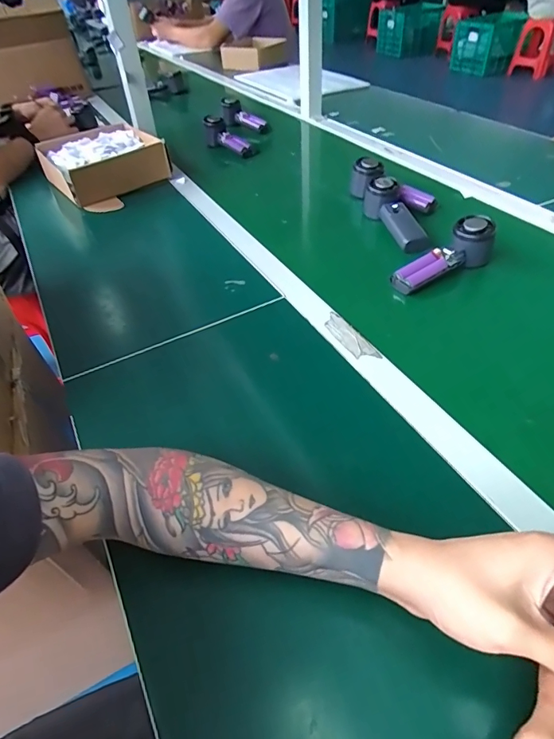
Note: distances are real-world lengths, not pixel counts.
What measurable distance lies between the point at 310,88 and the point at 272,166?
0.698 ft

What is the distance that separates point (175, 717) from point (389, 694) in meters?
0.174

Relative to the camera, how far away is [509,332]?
0.779m

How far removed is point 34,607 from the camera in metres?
0.690

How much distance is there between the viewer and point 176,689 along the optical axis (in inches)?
14.55

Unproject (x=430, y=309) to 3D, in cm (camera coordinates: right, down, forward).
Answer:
(26.5, -10.4, 76.9)

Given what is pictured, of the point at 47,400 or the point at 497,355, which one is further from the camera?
the point at 497,355

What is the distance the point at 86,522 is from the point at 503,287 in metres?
0.690

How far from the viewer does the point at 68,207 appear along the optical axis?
34.89 inches

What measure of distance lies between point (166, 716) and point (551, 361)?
2.585ft

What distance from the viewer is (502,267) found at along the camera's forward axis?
2.295 feet

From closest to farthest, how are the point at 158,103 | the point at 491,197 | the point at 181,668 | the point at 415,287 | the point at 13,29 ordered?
the point at 181,668 → the point at 415,287 → the point at 491,197 → the point at 13,29 → the point at 158,103

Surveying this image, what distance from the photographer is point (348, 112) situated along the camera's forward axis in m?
1.262

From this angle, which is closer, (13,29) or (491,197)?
(491,197)

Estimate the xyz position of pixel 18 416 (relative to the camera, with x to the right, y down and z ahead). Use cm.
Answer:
(-33.4, 6.0, 57.4)

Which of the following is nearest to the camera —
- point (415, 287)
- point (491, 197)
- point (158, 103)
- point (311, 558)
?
point (311, 558)

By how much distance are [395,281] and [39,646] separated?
771 mm

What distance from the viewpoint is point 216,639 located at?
37.9cm

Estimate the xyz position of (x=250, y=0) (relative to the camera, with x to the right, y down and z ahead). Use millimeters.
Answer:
(-107, -1478, 1778)

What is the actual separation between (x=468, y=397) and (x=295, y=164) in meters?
0.658

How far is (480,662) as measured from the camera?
1.027ft

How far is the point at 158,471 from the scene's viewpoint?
0.335m

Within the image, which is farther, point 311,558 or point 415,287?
point 415,287
